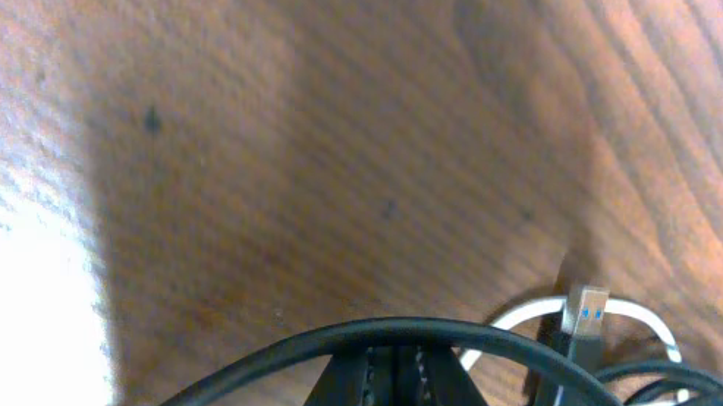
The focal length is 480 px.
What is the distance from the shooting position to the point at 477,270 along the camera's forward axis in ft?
0.381

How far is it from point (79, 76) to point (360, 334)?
0.216ft

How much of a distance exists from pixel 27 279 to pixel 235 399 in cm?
4.4

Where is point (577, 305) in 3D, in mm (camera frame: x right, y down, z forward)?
(57, 27, 123)

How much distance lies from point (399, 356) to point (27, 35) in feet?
0.267

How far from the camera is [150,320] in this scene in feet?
0.302

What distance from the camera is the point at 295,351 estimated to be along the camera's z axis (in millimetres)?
97

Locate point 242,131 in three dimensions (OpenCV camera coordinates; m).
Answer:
(-0.022, -0.014, 0.091)

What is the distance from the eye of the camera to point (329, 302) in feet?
0.341

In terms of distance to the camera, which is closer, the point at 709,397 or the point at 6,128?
the point at 6,128

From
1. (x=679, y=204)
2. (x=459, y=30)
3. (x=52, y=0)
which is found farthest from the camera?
(x=679, y=204)

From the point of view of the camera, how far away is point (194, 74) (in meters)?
0.086

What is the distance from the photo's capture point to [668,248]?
141mm

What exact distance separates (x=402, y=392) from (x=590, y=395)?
2.43 inches

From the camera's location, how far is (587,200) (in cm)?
12.5

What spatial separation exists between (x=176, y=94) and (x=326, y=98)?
2.8cm

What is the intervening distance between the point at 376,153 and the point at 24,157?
62mm

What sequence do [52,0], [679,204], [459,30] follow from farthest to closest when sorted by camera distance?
[679,204] > [459,30] > [52,0]

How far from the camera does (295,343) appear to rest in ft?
0.320

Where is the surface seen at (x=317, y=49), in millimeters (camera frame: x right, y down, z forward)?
(-8, -30, 93)

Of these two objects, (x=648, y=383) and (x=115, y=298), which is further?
(x=648, y=383)

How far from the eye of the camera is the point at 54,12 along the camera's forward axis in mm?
78

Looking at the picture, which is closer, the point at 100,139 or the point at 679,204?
the point at 100,139
